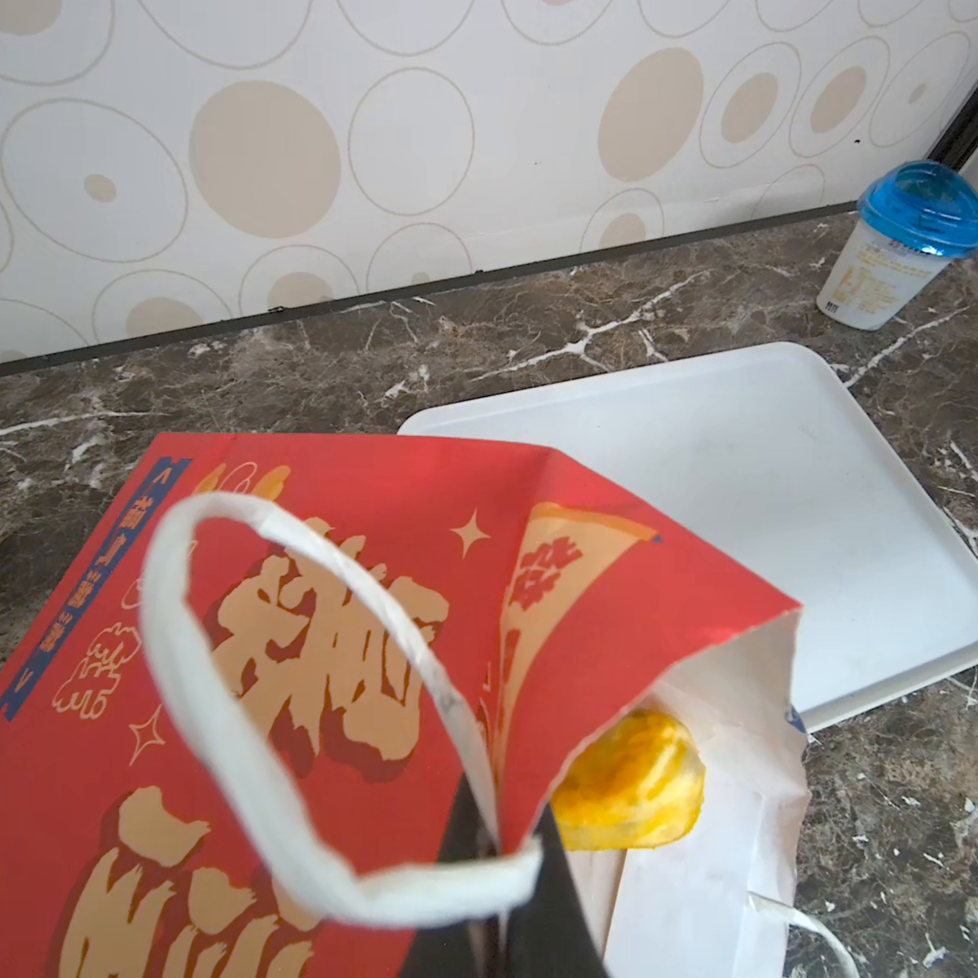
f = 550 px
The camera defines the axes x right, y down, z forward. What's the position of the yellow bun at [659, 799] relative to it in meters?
(0.045, 0.081, 0.153)

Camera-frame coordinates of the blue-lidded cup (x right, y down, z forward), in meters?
(0.341, -0.211, 0.441)

